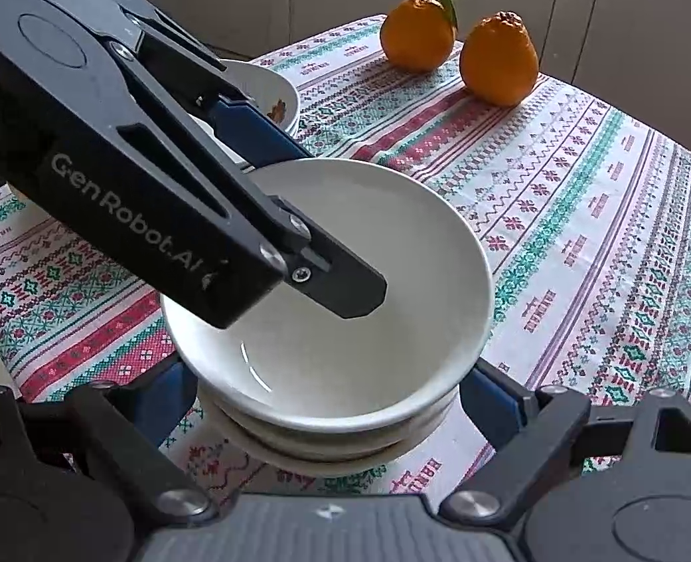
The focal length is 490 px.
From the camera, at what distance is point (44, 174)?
0.229ft

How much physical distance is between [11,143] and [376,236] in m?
0.134

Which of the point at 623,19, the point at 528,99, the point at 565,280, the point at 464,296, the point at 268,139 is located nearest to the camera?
the point at 464,296

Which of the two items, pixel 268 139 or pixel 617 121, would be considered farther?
pixel 617 121

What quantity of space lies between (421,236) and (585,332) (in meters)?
0.166

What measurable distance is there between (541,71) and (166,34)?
1.062 m

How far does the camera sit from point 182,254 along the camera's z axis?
8.6cm

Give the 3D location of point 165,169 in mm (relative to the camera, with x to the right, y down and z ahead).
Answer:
(-34, -21, 87)

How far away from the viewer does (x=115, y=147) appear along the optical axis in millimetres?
71

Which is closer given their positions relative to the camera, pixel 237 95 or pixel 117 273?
pixel 237 95

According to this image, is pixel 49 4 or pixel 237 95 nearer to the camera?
pixel 49 4

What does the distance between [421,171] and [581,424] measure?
303mm

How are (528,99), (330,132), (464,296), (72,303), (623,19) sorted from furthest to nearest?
1. (623,19)
2. (528,99)
3. (330,132)
4. (72,303)
5. (464,296)

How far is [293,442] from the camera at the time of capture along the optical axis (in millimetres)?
131

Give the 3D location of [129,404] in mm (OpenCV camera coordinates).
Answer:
(-47, 28, 100)

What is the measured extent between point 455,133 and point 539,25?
0.754m

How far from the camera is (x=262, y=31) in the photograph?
55.25 inches

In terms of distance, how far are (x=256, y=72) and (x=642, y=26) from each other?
87.8 cm

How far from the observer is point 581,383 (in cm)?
25.4

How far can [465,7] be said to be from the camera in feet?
3.297

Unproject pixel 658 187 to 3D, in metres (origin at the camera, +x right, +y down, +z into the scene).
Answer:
(0.296, -0.083, 0.393)

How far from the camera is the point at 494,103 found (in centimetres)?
44.9

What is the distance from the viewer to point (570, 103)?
1.566ft
